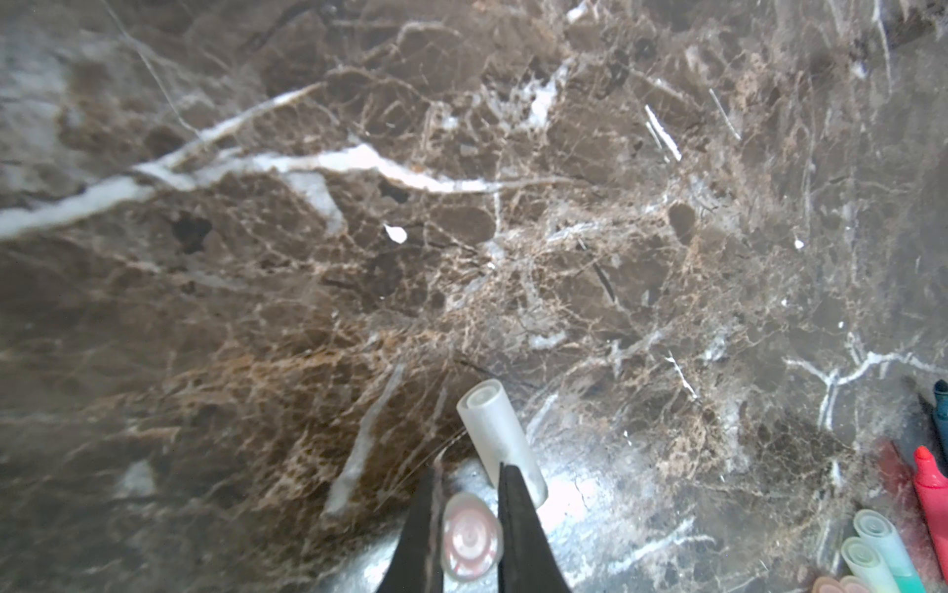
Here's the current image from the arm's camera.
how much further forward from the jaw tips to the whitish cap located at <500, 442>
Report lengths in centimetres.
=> Approximately 0.6 centimetres
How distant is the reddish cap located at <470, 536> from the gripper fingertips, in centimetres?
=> Approximately 2.8 centimetres
